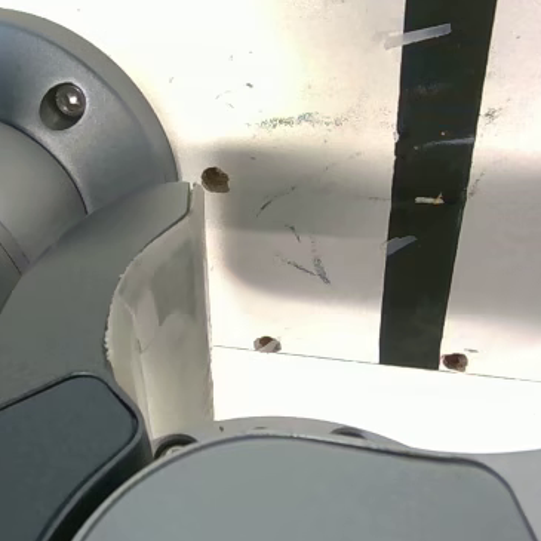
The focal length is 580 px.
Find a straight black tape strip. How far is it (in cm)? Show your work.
Location: (443, 126)
Endpoints: (398, 119), (475, 130)
Apparent size = √((475 - 398)² + (130 - 119)²) = 78 px
Real size ≈ 2.0 cm
Depth = focal length × real size / apparent size = 580 × 2.0 / 78 = 14.9 cm
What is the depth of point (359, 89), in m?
0.154
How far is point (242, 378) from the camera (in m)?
0.233
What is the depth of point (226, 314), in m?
0.215
